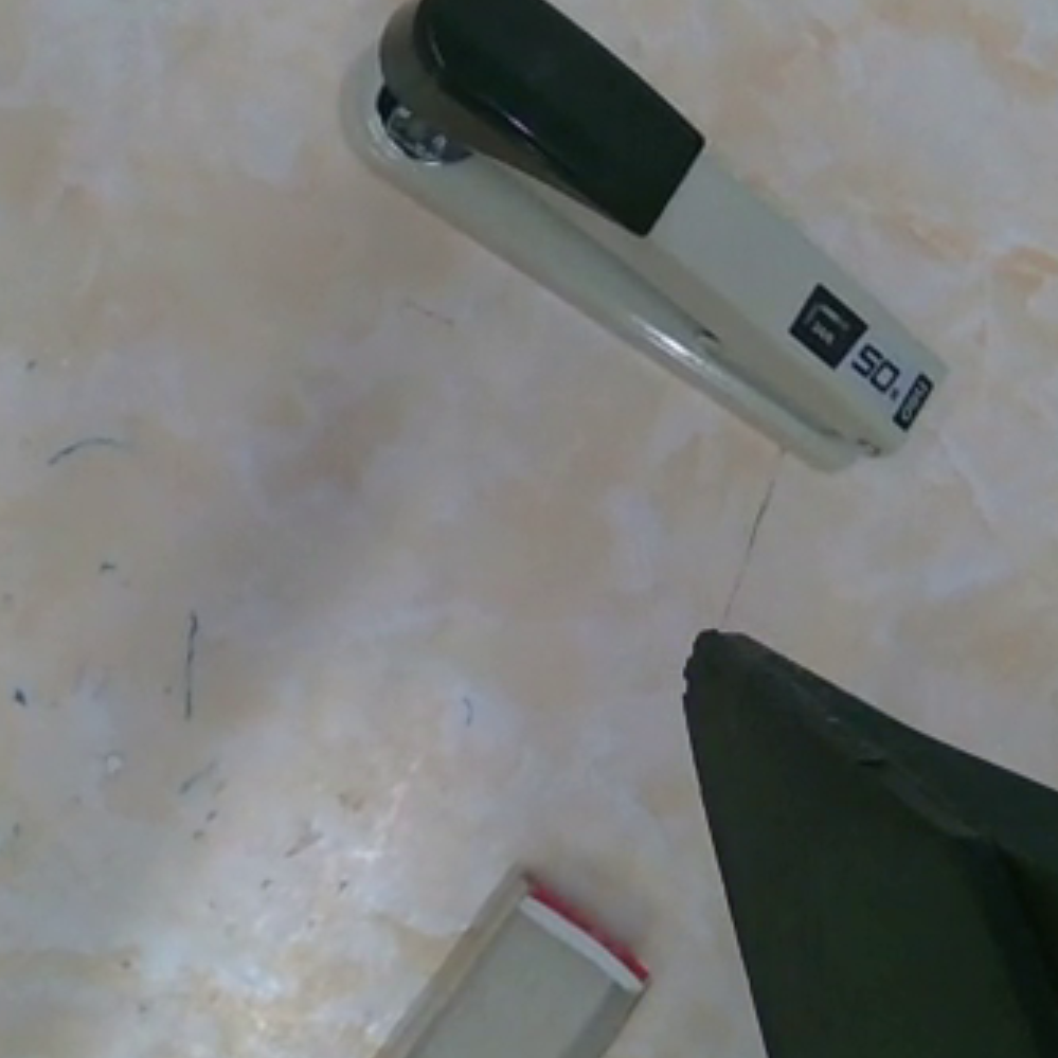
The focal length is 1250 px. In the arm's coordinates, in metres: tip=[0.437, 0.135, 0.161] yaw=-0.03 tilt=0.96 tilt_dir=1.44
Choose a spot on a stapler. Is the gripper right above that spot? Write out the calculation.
Stapler: pixel (484, 103)
Spot straight below the gripper: (259, 619)
Gap right in the picture ≈ 0.038 m
Gap up in the picture ≈ 0.102 m
Picture right, in the arm's axes = (cos(yaw), sin(yaw)) = (cos(-0.03), sin(-0.03)) = (1.000, -0.030)
Picture up, in the arm's axes = (-sin(yaw), cos(yaw)) = (0.030, 1.000)
Move = gap right · picture right + gap up · picture up = 0.038 · (1.000, -0.030) + 0.102 · (0.030, 1.000) = (0.041, 0.101) m
New position = tip + move = (0.437, 0.135) + (0.041, 0.101) = (0.478, 0.236) m
Distance to move = √(0.041² + 0.101²) = 0.109 m
Lined up (within 0.02 m)? 0.109 ≥ 0.02, so no
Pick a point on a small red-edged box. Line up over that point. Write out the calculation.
Small red-edged box: pixel (535, 992)
Spot straight below the gripper: (259, 619)
Gap right in the picture ≈ 0.066 m
Gap up in the picture ≈ -0.088 m
Picture right, in the arm's axes = (cos(yaw), sin(yaw)) = (cos(-0.03), sin(-0.03)) = (1.000, -0.030)
Picture up, in the arm's axes = (-sin(yaw), cos(yaw)) = (0.030, 1.000)
Move = gap right · picture right + gap up · picture up = 0.066 · (1.000, -0.030) + (-0.088) · (0.030, 1.000) = (0.063, -0.090) m
New position = tip + move = (0.437, 0.135) + (0.063, -0.090) = (0.500, 0.045) m
Distance to move = √(0.063² + (-0.090)²) = 0.110 m
Lined up before the move (within 0.02 m)? 0.110 ≥ 0.02, so no
